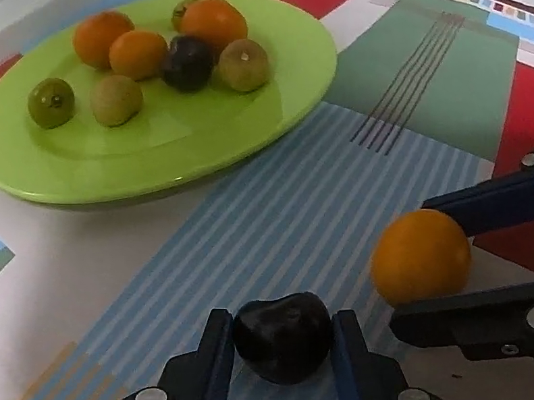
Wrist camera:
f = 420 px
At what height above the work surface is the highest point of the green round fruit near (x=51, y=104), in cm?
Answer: 2.8
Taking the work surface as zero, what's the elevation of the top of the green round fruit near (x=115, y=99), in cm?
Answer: 2.6
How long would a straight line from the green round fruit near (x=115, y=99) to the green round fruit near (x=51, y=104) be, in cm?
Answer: 4.0
